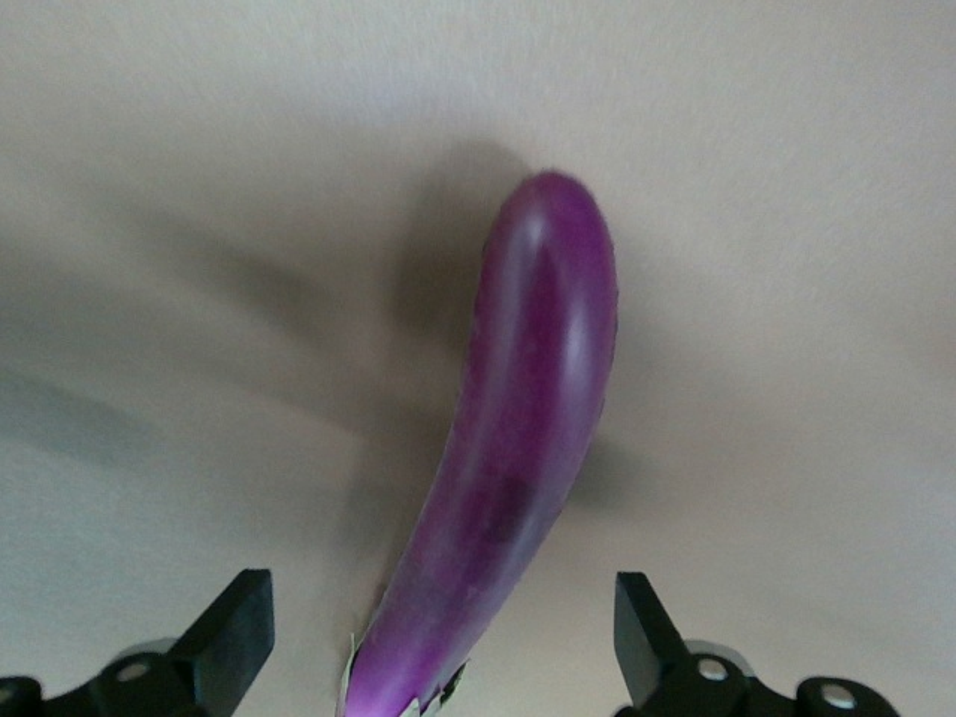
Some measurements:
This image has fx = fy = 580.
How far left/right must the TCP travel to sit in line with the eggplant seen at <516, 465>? Right by 0.019 meters
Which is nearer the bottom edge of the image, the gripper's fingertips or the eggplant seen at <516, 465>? The gripper's fingertips
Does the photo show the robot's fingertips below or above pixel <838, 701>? Above
